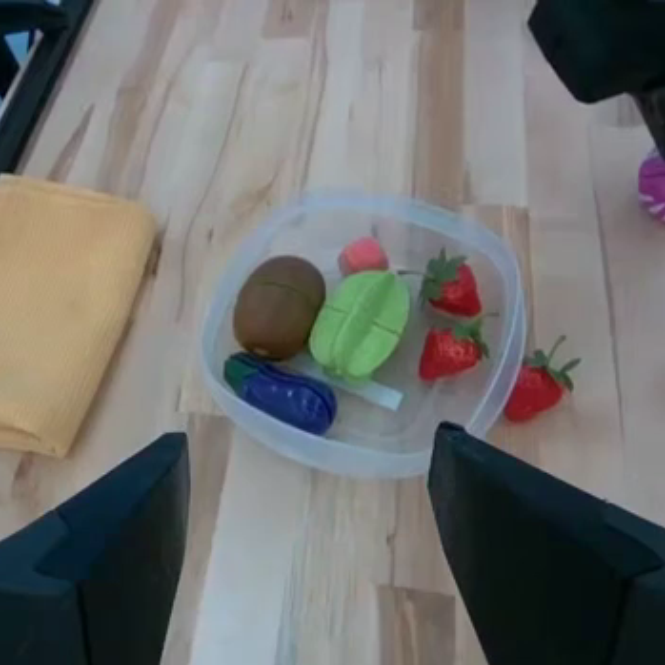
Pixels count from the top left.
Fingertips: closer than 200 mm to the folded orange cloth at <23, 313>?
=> No
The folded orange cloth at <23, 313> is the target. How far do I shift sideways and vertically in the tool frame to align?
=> Left 159 mm / down 61 mm
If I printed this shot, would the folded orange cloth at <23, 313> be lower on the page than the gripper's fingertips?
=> No
